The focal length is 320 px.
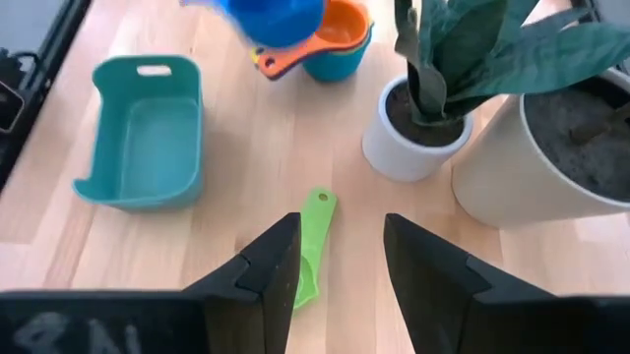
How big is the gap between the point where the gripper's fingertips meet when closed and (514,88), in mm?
183

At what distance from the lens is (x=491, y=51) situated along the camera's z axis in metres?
0.230

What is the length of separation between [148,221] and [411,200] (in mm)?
280

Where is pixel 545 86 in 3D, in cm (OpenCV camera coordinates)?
(15.5, -6.1, 20.8)

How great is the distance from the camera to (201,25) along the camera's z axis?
1.401 ft

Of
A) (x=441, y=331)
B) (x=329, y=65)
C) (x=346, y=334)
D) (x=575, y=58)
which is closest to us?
(x=441, y=331)

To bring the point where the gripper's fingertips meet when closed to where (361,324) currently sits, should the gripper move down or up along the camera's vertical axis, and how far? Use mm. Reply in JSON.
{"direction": "down", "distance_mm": 121}

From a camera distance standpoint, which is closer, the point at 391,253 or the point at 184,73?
the point at 391,253

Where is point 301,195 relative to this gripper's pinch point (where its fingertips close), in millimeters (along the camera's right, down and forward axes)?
(-23, 1, 235)

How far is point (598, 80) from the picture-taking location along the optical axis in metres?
0.279

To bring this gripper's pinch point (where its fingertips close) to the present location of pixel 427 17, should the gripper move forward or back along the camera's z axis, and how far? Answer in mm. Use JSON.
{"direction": "forward", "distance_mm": 114}

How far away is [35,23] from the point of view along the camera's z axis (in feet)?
1.303

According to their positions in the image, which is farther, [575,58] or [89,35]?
[89,35]

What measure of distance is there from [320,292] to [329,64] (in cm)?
25.4

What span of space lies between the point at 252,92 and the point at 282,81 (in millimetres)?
42

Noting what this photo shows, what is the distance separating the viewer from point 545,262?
1.126 feet

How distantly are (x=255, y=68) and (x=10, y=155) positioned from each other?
279 millimetres

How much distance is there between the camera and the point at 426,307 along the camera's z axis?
2.94 inches

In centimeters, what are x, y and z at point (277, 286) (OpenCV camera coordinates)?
(-0.7, 2.3, 6.5)

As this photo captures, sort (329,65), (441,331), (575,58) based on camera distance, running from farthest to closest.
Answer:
(329,65) > (575,58) > (441,331)

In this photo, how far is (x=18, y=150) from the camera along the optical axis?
0.331m

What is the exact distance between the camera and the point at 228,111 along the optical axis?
377 mm

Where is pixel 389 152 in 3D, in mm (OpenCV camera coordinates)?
(79, -25, 325)

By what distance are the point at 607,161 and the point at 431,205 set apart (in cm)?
15.4

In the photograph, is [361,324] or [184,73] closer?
[361,324]

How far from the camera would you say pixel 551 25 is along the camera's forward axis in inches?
8.48
